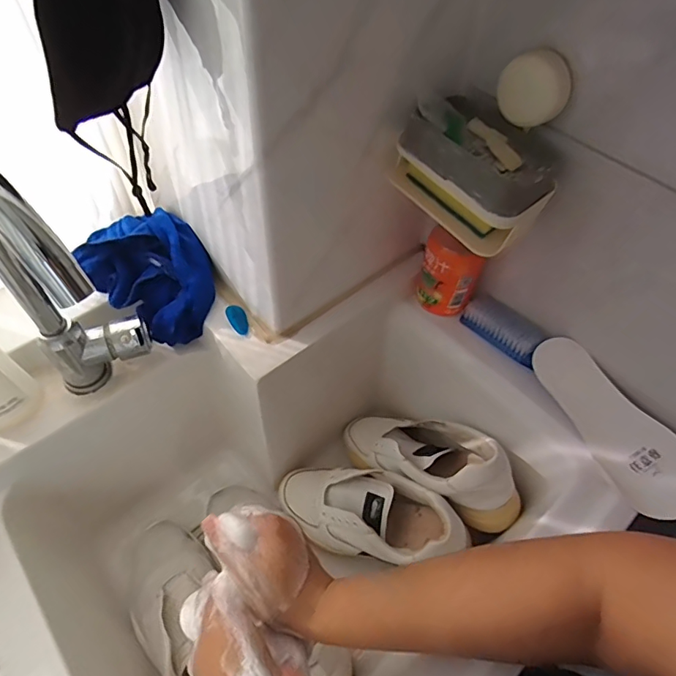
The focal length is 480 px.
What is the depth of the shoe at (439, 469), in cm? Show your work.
Edges: (349, 423), (519, 515)
True size across the line of sight ≈ 23.0 cm
Size in pixels = sqrt((519 - 349)^2 + (515 - 423)^2) = 193 px
Depth = focal length * true size / size in pixels = 480 * 23.0 / 193 = 57.2 cm
